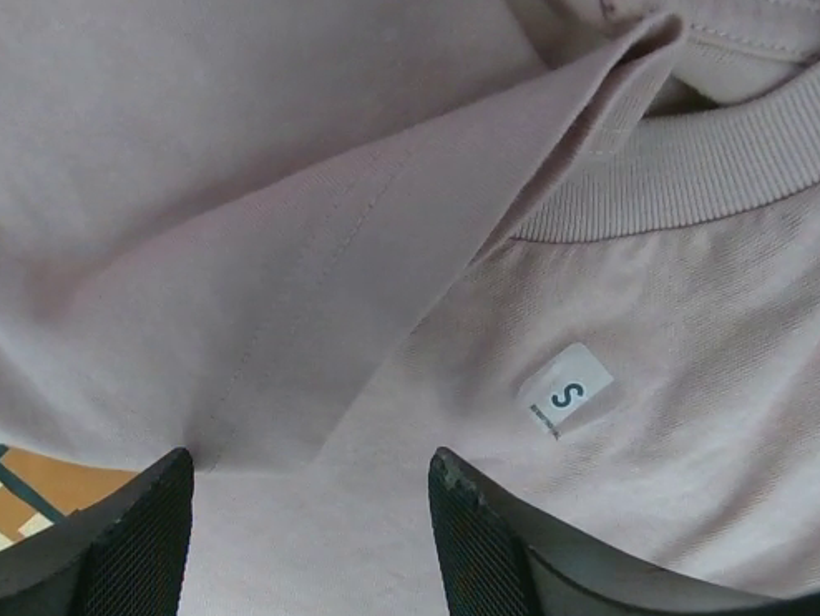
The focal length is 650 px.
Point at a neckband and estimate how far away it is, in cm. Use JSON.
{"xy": [689, 180], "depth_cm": 12.0}
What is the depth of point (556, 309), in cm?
14.2
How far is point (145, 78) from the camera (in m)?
0.128
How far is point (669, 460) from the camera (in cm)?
15.6
